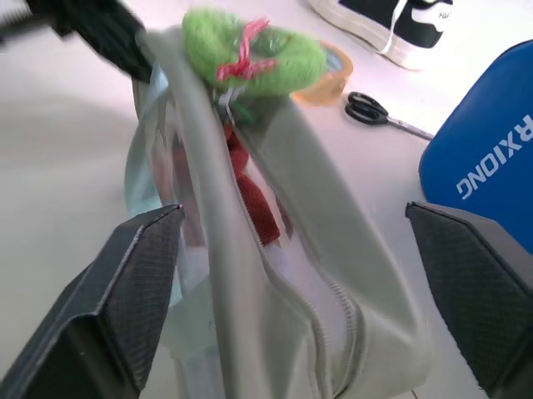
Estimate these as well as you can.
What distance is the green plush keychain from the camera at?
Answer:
16.5 cm
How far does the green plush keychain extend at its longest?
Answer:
7.1 cm
